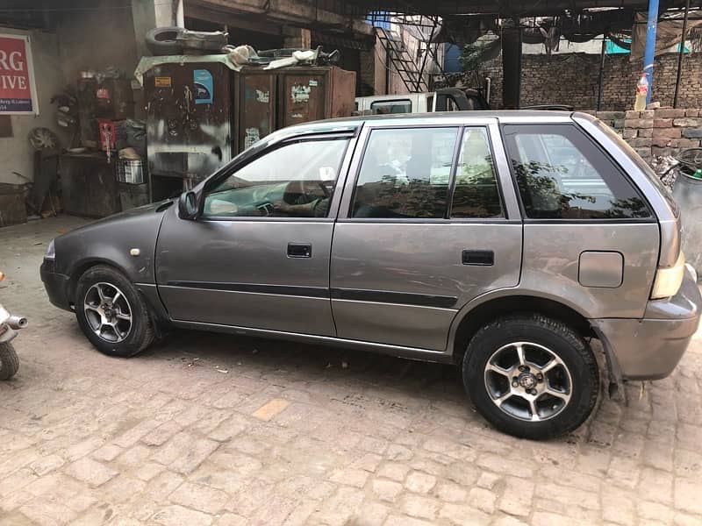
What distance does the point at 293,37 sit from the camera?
40.5ft

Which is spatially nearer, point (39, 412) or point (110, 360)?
point (39, 412)

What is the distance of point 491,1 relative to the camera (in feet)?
44.0

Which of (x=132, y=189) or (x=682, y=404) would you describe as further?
(x=132, y=189)

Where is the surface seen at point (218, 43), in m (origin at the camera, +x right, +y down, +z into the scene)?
(-1.80, -2.97, 7.70)

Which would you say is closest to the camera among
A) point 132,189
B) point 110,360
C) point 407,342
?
point 407,342

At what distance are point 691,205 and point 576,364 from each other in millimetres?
3931

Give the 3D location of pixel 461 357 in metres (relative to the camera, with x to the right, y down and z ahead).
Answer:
(0.64, 0.55, 3.31)

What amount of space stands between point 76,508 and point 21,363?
6.39ft

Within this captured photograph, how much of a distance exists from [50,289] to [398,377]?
277cm

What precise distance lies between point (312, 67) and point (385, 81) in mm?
10222

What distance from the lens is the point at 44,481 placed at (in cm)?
277

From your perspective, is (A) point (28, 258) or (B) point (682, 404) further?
(A) point (28, 258)

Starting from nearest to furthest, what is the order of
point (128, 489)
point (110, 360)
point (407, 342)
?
1. point (128, 489)
2. point (407, 342)
3. point (110, 360)

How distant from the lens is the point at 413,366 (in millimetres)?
4082

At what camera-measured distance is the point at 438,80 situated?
19.3 metres

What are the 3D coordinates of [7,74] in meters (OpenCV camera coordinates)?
(-5.37, -2.94, 8.91)

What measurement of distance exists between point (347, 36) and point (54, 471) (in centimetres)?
1379

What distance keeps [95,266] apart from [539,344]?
3.11m

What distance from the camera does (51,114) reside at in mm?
9664

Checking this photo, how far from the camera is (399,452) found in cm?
301

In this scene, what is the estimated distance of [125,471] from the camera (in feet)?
9.36

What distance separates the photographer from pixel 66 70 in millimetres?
9695
